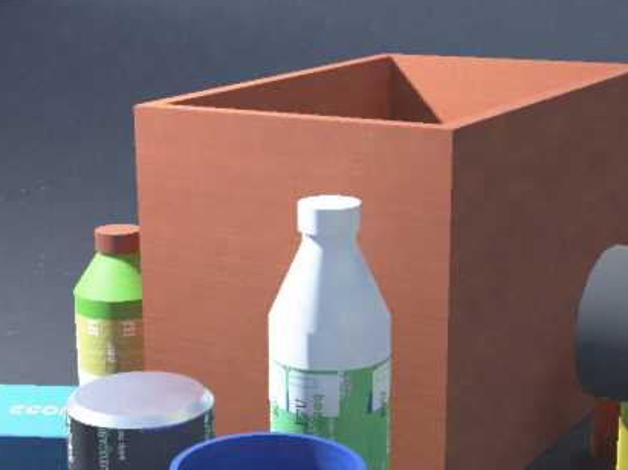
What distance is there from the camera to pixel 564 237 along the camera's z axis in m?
0.821

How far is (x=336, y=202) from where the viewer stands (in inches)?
25.82

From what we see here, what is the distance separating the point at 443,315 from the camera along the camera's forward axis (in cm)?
69.3

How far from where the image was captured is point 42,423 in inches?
26.38

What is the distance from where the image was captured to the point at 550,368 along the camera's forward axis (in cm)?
83.0

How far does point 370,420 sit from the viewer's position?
2.157 ft

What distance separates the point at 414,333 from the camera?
0.704 meters

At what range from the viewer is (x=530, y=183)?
30.13 inches

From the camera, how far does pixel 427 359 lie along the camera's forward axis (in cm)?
70.4
